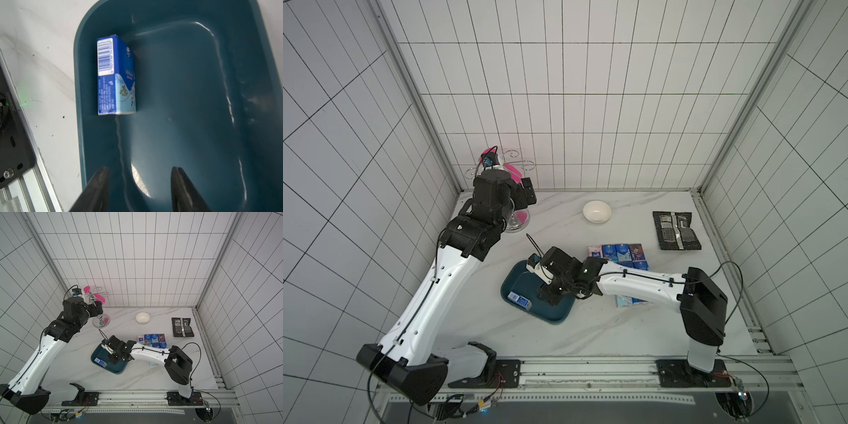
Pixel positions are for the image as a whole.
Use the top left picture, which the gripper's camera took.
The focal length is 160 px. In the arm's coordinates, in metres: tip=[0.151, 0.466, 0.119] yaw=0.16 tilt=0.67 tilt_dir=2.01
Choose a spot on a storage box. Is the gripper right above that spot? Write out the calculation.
Storage box: pixel (263, 81)
Spot straight below the gripper: (158, 147)
Gap right in the picture ≈ 0.090 m
Gap up in the picture ≈ 0.059 m
Picture right, in the arm's axes = (cos(yaw), sin(yaw)) = (cos(0.16), sin(0.16)) = (0.987, 0.159)
Picture up, in the arm's axes = (-sin(yaw), cos(yaw)) = (-0.159, 0.987)
Move = gap right × picture right + gap up × picture up = 0.090 × (0.987, 0.159) + 0.059 × (-0.159, 0.987) = (0.079, 0.073) m
Target = tip + move = (0.151, 0.466) + (0.079, 0.073) = (0.230, 0.539) m
Length of the move = √(0.079² + 0.073²) = 0.108 m
Lined up (within 0.02 m)? 0.108 ≥ 0.02, so no
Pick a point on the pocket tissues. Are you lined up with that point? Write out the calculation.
Pocket tissues: pixel (115, 76)
Spot straight below the gripper: (158, 147)
Gap right in the picture ≈ -0.036 m
Gap up in the picture ≈ 0.070 m
Picture right, in the arm's axes = (cos(yaw), sin(yaw)) = (cos(0.16), sin(0.16)) = (0.987, 0.159)
Picture up, in the arm's axes = (-sin(yaw), cos(yaw)) = (-0.159, 0.987)
Move = gap right × picture right + gap up × picture up = -0.036 × (0.987, 0.159) + 0.070 × (-0.159, 0.987) = (-0.047, 0.063) m
Target = tip + move = (0.151, 0.466) + (-0.047, 0.063) = (0.104, 0.529) m
Length of the move = √((-0.047)² + 0.063²) = 0.079 m
Lined up (within 0.02 m)? 0.079 ≥ 0.02, so no
